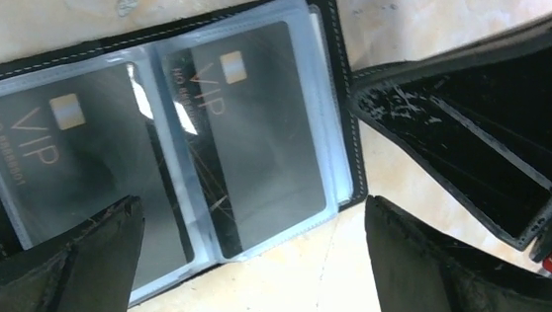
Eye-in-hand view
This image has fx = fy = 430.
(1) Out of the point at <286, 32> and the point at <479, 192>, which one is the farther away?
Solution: the point at <286, 32>
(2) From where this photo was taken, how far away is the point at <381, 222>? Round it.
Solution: 13 cm
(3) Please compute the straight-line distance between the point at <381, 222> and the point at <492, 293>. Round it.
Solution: 6 cm
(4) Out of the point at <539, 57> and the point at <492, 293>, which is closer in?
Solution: the point at <492, 293>
